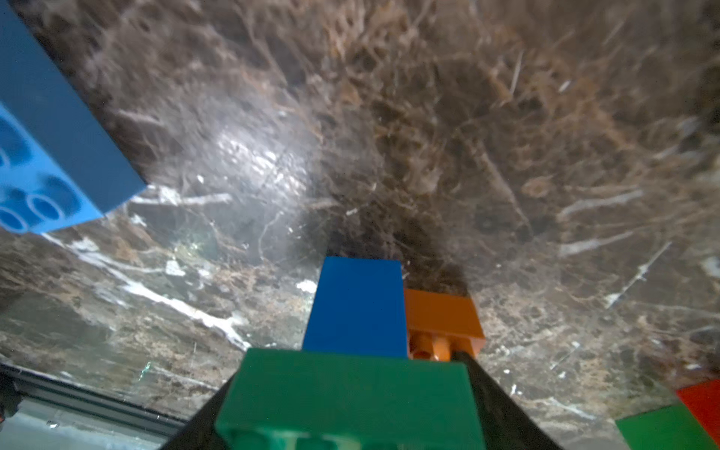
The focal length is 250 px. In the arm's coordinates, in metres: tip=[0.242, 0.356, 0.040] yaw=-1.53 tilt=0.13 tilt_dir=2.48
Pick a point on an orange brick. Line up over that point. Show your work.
Orange brick: at (443, 322)
Going straight down, the gripper lands at: (366, 302)
Offset right in the image ≈ 0.031 m
Offset up in the image ≈ 0.009 m, ignoring height (the point only appears below the landing spot because of the viewpoint)
Image right, in the arm's axes = (cos(yaw), sin(yaw)) = (cos(-1.53), sin(-1.53)) = (0.041, -0.999)
Image up, in the arm's axes = (-sin(yaw), cos(yaw)) = (0.999, 0.041)
Move = offset right × image right + offset up × image up = 0.031 × (0.041, -0.999) + 0.009 × (0.999, 0.041) = (0.010, -0.031) m
Target = tip + move = (0.242, 0.356) + (0.010, -0.031) = (0.252, 0.325) m
Length of the move = √(0.010² + (-0.031)²) = 0.033 m
Lined up to begin with (within 0.02 m)? 0.033 ≥ 0.02, so no
